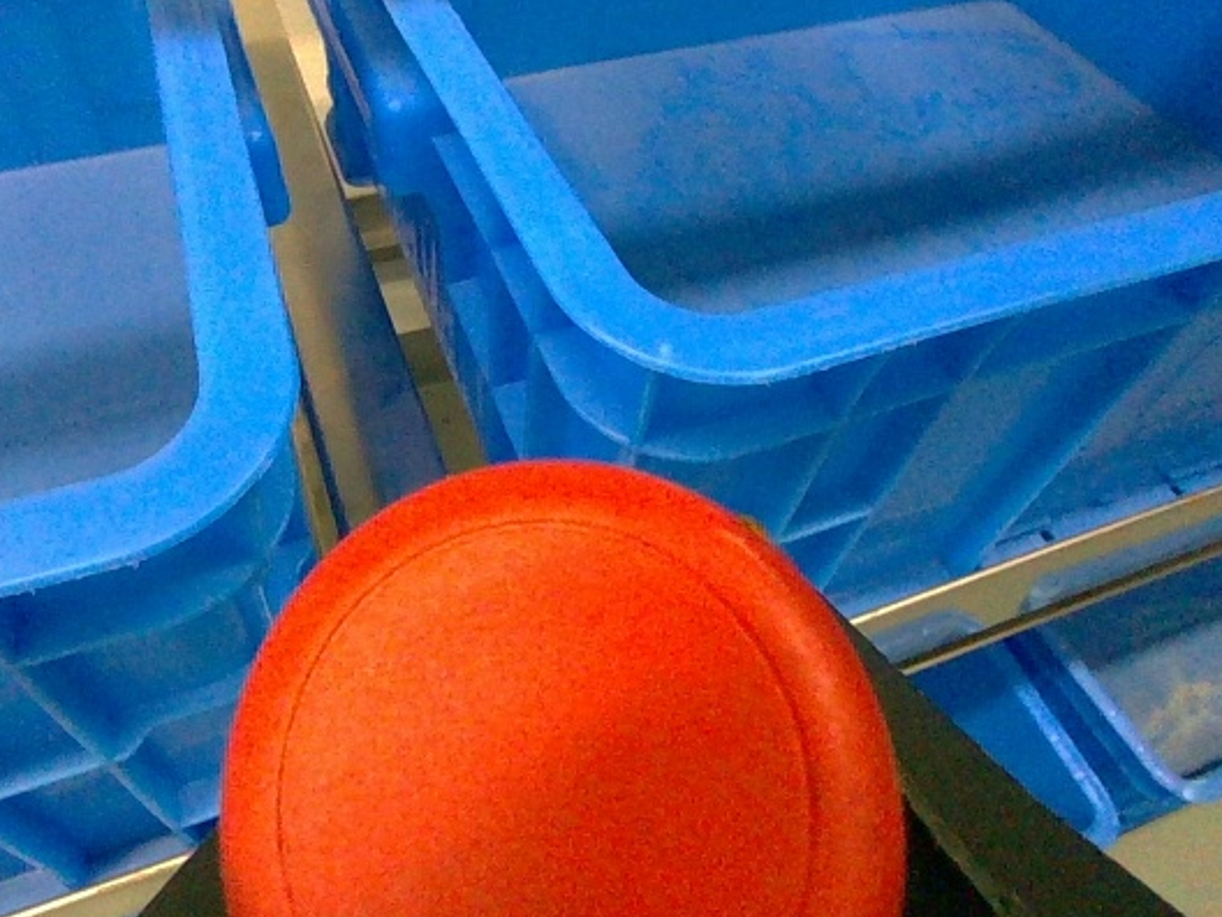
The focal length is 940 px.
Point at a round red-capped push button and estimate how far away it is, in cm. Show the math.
Position in the image: (556, 693)
Opposite edges: (246, 691), (871, 691)
Size in pixels = 871 − 246 = 625 px
True size ≈ 4.3 cm
Depth = focal length × true size ÷ size in pixels = 940 × 4.3 ÷ 625 = 6.5 cm
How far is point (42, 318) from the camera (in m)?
0.37
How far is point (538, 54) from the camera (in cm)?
46.5
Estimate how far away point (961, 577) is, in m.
0.29
